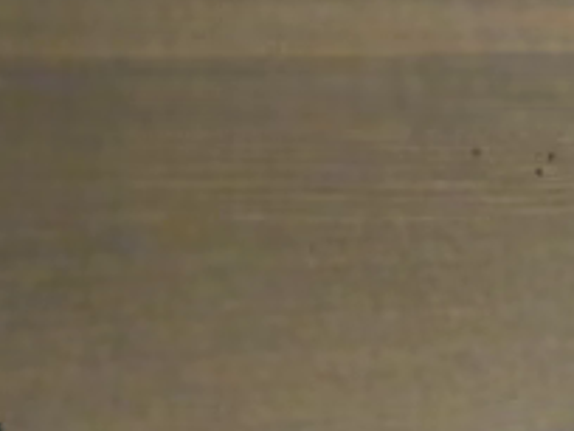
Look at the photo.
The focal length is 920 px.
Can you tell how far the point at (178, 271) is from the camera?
Close to 52.3 cm.
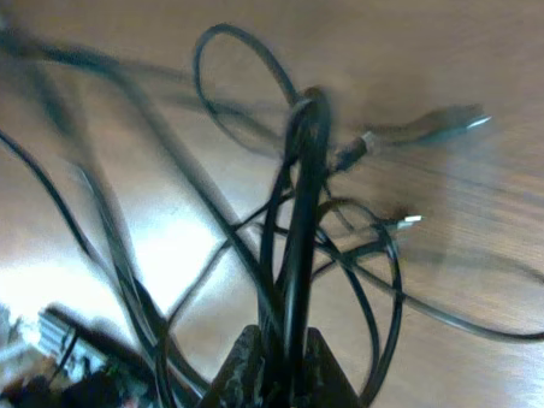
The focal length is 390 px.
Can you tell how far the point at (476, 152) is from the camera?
Close to 28.6 cm.
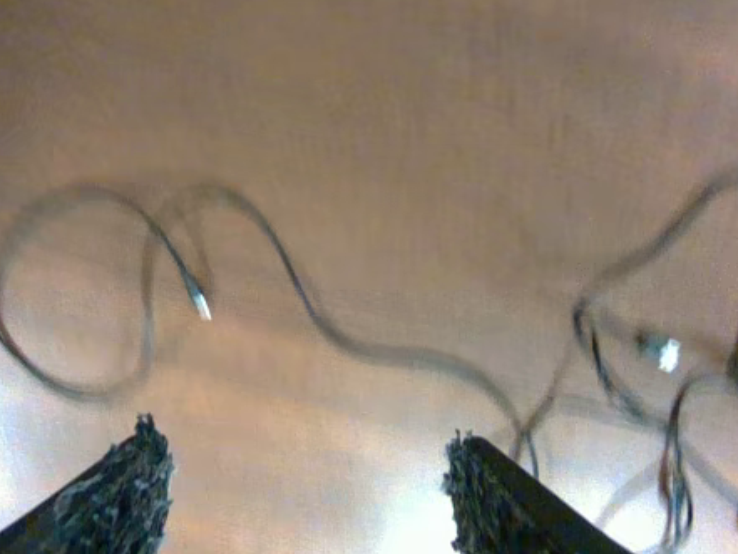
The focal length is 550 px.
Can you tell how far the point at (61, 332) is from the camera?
Close to 37.1 cm.
